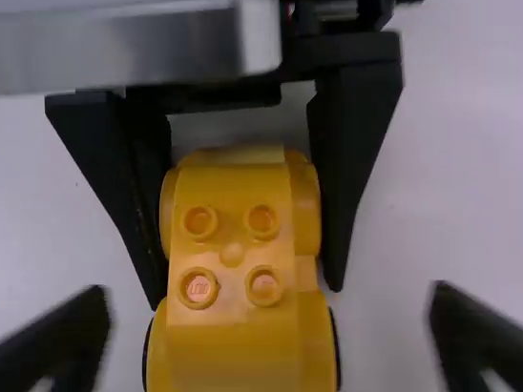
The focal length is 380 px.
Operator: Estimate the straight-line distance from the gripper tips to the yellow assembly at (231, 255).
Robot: 0.6in.
